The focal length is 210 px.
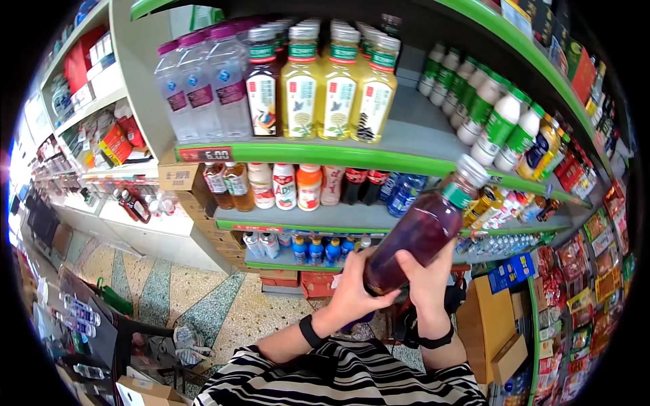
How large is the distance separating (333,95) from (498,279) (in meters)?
1.520

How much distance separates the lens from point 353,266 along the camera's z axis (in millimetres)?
325

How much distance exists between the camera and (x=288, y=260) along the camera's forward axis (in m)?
0.877

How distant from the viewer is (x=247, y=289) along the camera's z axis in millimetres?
1275

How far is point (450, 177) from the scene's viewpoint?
0.207 m

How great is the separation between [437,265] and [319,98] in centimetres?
30.5

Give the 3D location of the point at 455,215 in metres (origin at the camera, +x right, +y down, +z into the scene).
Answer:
(0.158, 0.015, 0.216)

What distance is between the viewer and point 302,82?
0.905 ft

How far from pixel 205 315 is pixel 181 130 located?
4.260 feet

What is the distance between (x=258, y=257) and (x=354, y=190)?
531 mm

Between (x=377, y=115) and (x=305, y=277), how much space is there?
989mm

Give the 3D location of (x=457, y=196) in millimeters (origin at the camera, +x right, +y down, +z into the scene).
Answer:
(151, -8, 202)

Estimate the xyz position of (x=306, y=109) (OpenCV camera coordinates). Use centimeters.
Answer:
(-2.9, -15.3, 31.5)

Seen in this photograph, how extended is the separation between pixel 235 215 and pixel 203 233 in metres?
0.463

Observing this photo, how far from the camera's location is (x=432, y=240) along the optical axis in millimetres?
234

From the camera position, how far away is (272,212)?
2.061 feet

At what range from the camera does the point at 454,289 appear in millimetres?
790

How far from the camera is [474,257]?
93.6cm
